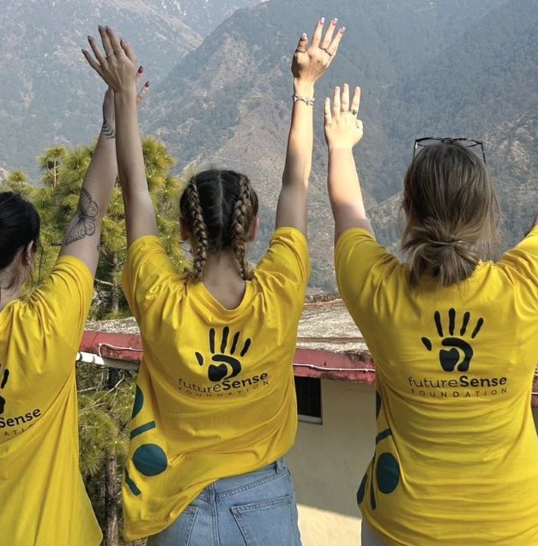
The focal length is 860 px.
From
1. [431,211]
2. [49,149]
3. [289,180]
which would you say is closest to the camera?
[431,211]

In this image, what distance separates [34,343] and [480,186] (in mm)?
953

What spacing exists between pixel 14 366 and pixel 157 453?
0.38m

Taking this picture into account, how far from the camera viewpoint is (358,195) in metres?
2.06

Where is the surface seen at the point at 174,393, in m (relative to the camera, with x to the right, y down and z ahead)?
(-0.21, 0.27, 1.90)

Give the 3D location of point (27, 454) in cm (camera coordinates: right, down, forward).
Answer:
(-51, 39, 182)

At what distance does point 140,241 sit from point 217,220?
0.71 feet

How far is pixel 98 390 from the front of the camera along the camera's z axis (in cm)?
1500

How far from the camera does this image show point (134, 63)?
2139 mm

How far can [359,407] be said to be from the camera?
6.70 m

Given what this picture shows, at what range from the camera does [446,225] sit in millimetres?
1700

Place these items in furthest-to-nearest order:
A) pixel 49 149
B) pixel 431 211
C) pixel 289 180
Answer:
1. pixel 49 149
2. pixel 289 180
3. pixel 431 211

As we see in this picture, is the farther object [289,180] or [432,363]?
[289,180]

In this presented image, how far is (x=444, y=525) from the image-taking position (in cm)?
175

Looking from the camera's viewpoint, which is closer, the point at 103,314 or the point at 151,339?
the point at 151,339

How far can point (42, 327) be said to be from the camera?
1767mm

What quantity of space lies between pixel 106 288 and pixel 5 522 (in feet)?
44.4

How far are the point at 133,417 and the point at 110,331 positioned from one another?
566 cm

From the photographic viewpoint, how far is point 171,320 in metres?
1.84

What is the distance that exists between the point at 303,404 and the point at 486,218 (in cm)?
550

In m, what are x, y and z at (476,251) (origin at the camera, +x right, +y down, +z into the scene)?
(0.41, -0.04, 1.73)

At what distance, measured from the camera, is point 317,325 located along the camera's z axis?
800 centimetres

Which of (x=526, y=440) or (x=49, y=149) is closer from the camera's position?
(x=526, y=440)
